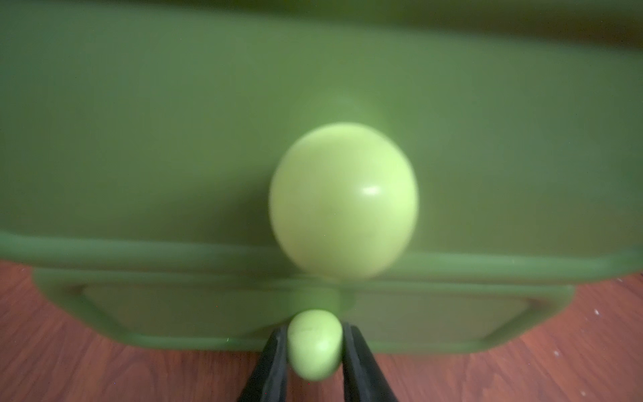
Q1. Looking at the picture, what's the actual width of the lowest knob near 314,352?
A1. 1.9 cm

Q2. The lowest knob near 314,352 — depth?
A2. 7.7 cm

